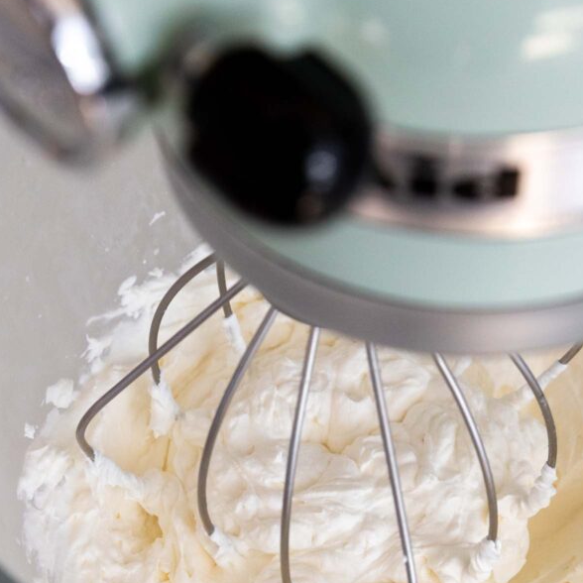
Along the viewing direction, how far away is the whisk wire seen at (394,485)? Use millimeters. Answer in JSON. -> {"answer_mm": 431}
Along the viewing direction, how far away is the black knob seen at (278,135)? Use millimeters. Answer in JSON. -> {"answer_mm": 294}
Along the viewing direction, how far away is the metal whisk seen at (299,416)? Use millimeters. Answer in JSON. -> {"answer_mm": 437}
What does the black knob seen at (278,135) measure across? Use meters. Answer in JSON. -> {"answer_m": 0.030}
